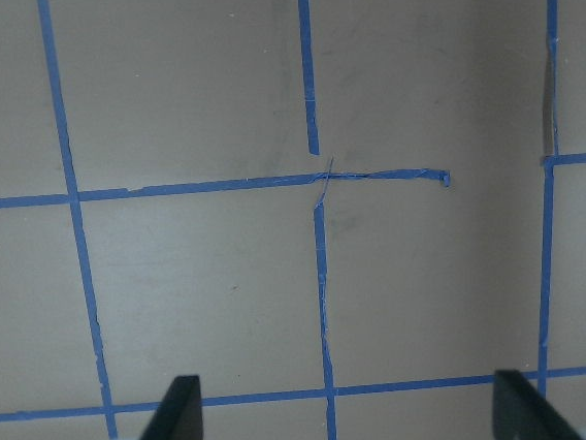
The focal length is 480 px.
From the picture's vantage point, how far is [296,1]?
0.446 metres

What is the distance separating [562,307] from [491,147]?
0.194 m

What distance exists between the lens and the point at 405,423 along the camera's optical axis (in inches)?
21.20

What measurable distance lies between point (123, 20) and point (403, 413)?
1.642 ft

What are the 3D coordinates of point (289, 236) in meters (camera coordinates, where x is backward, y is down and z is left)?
(-0.494, 0.016, 0.004)

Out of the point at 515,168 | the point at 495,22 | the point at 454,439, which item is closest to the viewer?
the point at 495,22

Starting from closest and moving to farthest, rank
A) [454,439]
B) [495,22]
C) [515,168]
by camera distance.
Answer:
1. [495,22]
2. [515,168]
3. [454,439]

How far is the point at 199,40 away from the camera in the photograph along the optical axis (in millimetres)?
454

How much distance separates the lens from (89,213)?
0.490 m

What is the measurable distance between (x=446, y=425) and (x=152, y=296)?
0.355m

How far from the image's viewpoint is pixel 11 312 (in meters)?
0.513

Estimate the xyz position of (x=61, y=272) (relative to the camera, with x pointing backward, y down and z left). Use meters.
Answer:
(-0.503, 0.054, 0.239)

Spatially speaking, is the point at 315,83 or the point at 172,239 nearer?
the point at 315,83

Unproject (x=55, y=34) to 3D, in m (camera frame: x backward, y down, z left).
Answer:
(-0.454, -0.175, 0.224)

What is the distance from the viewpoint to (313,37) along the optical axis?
1.485 feet

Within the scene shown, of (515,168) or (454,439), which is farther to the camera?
(454,439)

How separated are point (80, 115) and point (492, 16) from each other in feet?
1.337

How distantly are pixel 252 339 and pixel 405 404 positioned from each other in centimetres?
18.7

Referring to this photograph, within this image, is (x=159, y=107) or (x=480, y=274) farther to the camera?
(x=480, y=274)

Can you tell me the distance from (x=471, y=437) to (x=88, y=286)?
454 mm

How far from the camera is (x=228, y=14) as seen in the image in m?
0.449

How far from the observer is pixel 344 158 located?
477 millimetres

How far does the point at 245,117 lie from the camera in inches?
18.47
